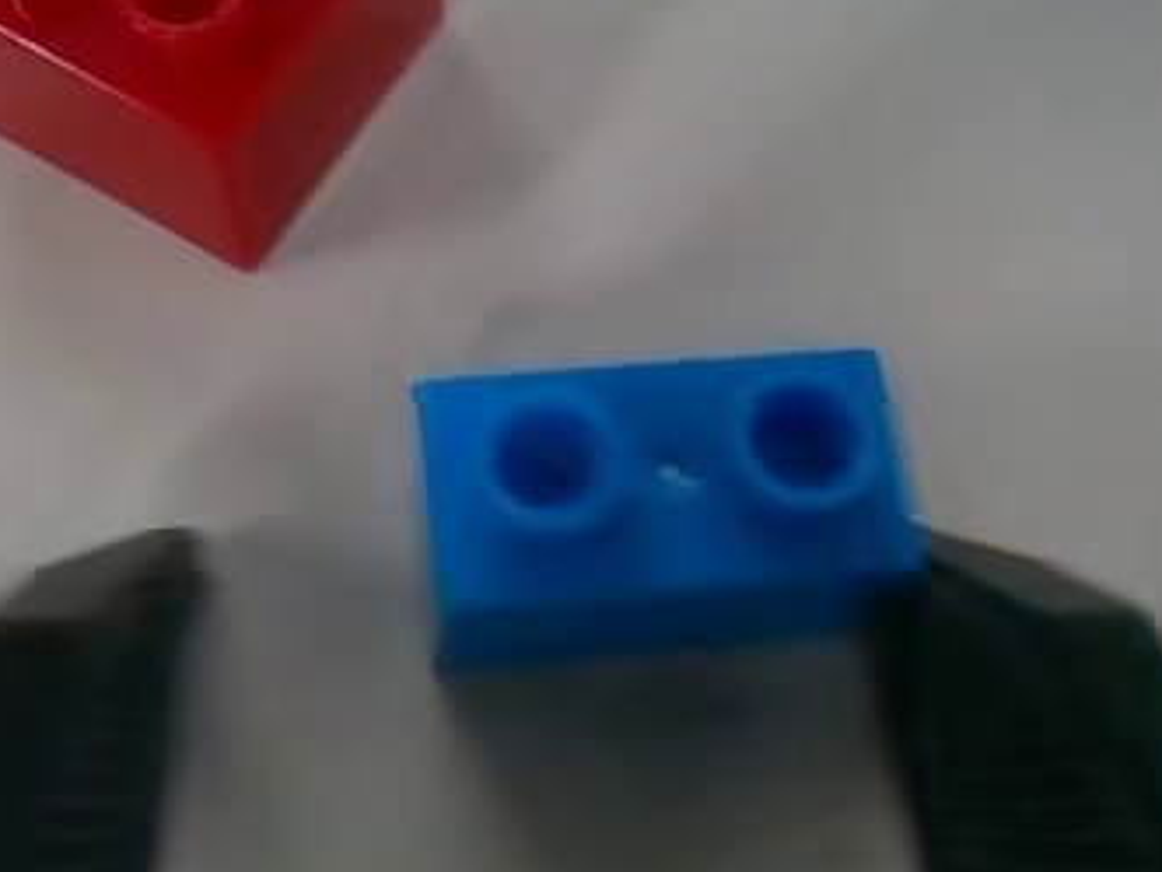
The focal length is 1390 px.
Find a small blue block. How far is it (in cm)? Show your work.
Location: (659, 506)
Edges: (426, 526), (907, 481)
Apparent size = sqrt((907 - 426)^2 + (526 - 481)^2) = 483 px
Physical size ≈ 3.3 cm
Depth = focal length * physical size / apparent size = 1390 * 3.3 / 483 = 9.5 cm
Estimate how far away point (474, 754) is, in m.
0.104
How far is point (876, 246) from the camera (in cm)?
12.2
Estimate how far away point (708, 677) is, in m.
0.105
